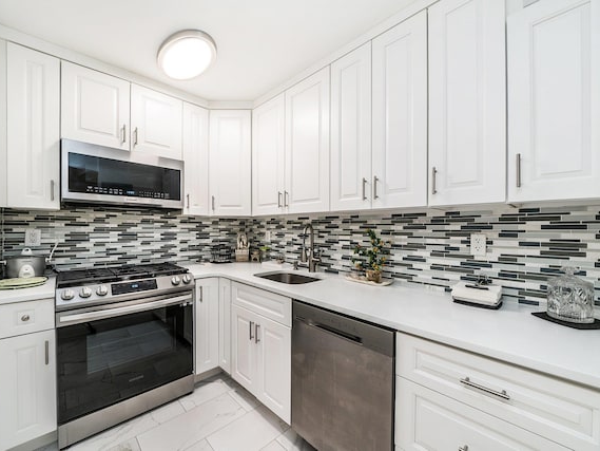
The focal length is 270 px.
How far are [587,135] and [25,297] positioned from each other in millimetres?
2642

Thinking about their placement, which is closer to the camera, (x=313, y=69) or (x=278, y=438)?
(x=278, y=438)

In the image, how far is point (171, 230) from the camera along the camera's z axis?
2.60 metres

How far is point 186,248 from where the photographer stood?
270 cm

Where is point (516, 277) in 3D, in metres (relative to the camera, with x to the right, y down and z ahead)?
(1.10, 0.26, 1.34)

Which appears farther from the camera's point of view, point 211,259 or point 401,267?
point 211,259

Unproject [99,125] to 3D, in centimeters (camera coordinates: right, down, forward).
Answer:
(-143, -72, 194)

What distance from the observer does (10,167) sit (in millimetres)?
1646

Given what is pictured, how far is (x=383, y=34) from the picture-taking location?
1.52 meters

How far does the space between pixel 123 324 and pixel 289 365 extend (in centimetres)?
110

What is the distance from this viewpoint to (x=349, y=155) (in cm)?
170

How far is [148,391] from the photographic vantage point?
1.84m

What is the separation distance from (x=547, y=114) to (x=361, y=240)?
4.05 ft

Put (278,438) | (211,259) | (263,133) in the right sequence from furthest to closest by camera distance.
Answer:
(211,259), (263,133), (278,438)

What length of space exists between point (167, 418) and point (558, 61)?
2777 mm

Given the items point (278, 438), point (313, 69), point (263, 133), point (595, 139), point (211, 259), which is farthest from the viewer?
point (211, 259)

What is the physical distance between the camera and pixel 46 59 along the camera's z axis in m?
1.75

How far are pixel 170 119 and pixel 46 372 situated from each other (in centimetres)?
190

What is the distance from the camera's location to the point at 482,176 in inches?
46.2

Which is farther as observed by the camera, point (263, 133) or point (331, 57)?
point (263, 133)

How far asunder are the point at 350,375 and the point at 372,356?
0.18 meters

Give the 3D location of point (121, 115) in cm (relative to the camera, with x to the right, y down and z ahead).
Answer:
(-134, -82, 204)

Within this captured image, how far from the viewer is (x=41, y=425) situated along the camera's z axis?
1511 millimetres
